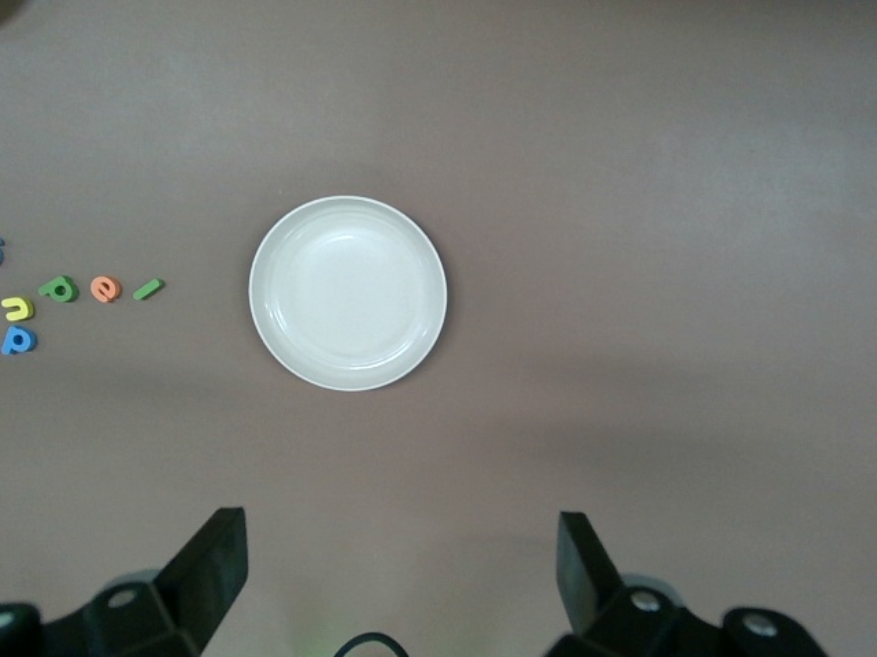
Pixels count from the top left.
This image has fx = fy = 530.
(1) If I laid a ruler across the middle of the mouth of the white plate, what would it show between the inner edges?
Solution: 188 mm
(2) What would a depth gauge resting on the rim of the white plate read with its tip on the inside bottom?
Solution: 17 mm
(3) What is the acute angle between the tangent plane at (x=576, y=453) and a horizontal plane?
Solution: 0°
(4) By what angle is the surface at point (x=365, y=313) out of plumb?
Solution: 89°
